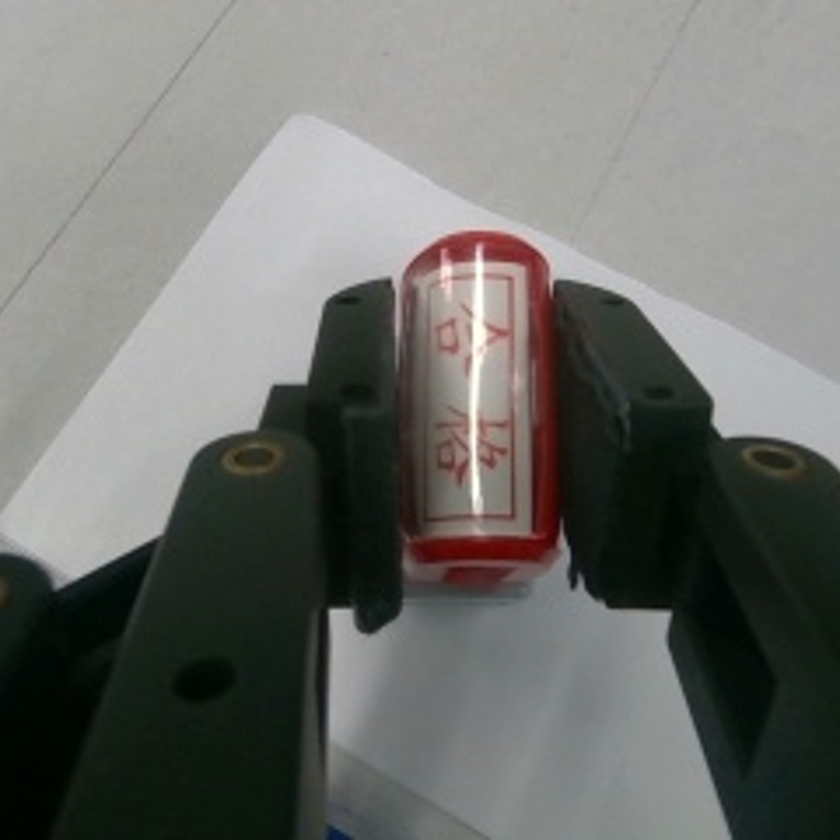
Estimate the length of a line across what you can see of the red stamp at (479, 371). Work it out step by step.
Actual size ≈ 5.0 cm
Endpoints: (479, 232), (479, 586)
Apparent size = 586 − 232 = 354 px
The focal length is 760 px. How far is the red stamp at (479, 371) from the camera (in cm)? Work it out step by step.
Depth = focal length × actual size / apparent size = 760 × 5.0 / 354 = 10.7 cm
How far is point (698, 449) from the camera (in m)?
0.083
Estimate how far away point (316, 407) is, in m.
0.085
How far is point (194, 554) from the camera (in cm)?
6.6
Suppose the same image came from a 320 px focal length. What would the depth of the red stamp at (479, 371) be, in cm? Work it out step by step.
Depth = focal length × actual size / apparent size = 320 × 5.0 / 354 = 4.5 cm
